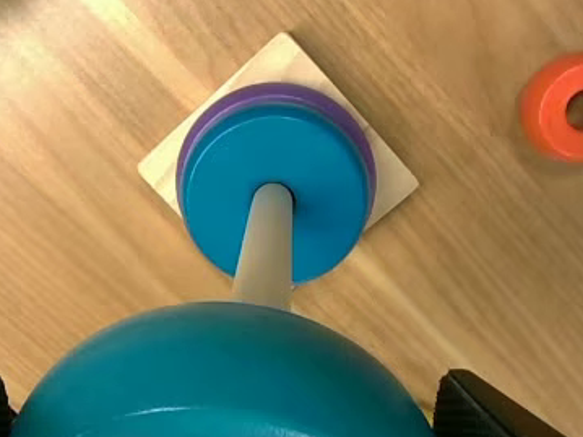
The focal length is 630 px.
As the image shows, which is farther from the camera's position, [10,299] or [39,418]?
[10,299]

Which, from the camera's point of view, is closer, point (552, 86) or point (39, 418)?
point (39, 418)

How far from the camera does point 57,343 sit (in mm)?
304

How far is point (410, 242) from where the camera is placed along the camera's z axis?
291 mm

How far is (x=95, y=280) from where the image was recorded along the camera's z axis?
0.29m

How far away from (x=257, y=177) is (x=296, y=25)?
7.8 cm

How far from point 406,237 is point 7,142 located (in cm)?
18.5

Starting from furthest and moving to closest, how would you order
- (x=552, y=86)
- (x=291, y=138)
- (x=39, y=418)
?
(x=552, y=86)
(x=291, y=138)
(x=39, y=418)

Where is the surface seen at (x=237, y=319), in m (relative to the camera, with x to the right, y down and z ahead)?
(-0.007, 0.013, 0.084)

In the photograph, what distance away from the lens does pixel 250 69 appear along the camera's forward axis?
247 millimetres

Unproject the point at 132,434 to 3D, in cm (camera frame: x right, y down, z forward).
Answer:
(-1.9, 2.6, 7.6)

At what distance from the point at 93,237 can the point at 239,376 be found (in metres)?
0.23

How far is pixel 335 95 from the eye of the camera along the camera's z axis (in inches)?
9.85

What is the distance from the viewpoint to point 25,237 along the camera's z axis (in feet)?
0.94

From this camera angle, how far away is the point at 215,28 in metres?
0.26

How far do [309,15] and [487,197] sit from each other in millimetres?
110

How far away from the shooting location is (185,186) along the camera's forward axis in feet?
0.74

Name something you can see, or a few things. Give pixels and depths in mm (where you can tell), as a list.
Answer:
- purple ring [362,148]
- light blue ring [231,364]
- dark blue ring [237,168]
- peg [267,249]: 172 mm
